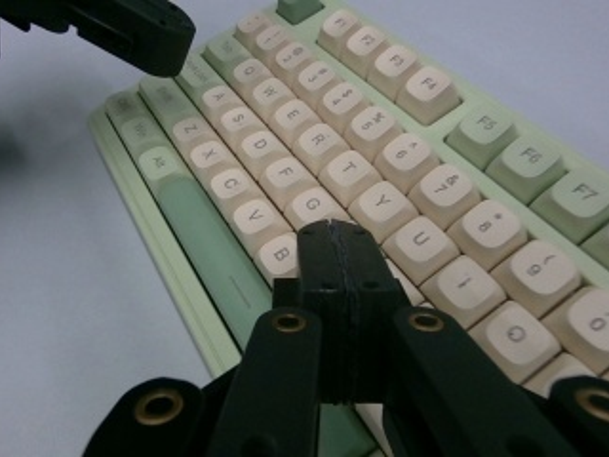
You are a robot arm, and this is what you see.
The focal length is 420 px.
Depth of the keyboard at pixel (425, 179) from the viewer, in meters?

0.140

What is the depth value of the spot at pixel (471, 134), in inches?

5.7

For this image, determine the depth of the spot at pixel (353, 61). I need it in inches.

7.1

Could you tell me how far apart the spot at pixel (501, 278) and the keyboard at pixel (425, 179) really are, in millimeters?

40

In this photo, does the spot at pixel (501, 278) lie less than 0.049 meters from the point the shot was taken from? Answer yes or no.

No

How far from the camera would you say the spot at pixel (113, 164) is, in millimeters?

182

